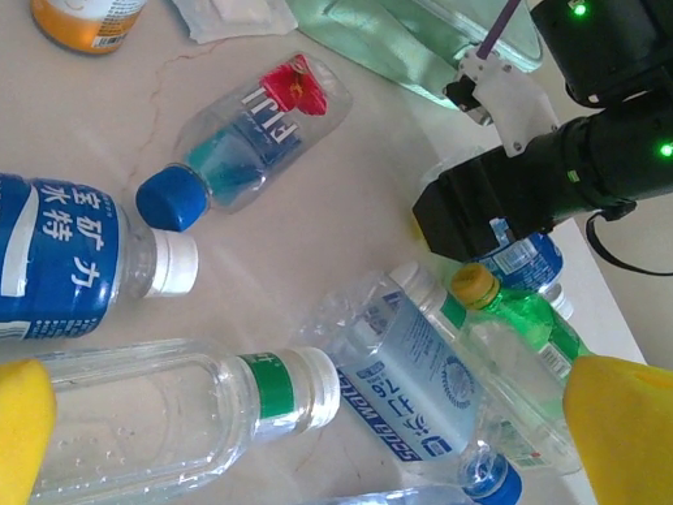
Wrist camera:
If the gripper moved right, as seen from its wrist camera, would that carry it toward the white-capped bottle near column 38, row 254?
(A) yes (B) no
(B)
Would pulling the blue-capped bottle near column 259, row 137 toward the pale-labelled bottle near column 415, row 384 mean dragging it to the left in the image?
(A) no (B) yes
(A)
To widen the gap between the white-capped bottle near column 38, row 254 and the blue-capped bottle near column 259, row 137 by nudging only the blue-capped bottle near column 259, row 137, which side of the blue-capped bottle near column 259, row 137 do you touch, left or right, in the camera's view?
(A) right (B) left
(B)
With focus locked on the white-capped bottle near column 38, row 254, does the blue-capped bottle near column 259, row 137 sit behind the focus or in front of the focus?
(A) in front of the focus (B) behind the focus
(B)
